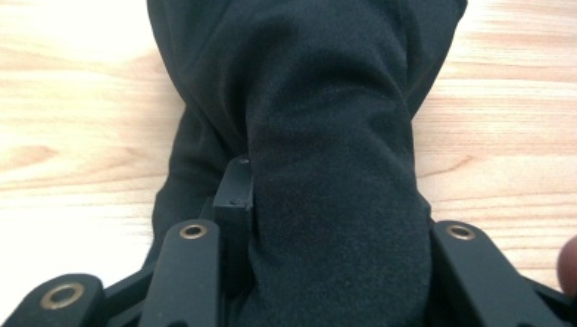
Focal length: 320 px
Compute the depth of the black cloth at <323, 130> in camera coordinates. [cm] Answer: Depth: 6.9 centimeters.
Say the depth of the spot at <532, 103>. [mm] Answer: About 174 millimeters.
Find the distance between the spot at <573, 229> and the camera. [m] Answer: Approximately 0.132 meters.
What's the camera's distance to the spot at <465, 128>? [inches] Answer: About 6.2 inches from the camera.
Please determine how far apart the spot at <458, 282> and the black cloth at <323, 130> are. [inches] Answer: approx 1.5 inches
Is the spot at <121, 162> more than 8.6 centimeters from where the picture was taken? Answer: Yes.
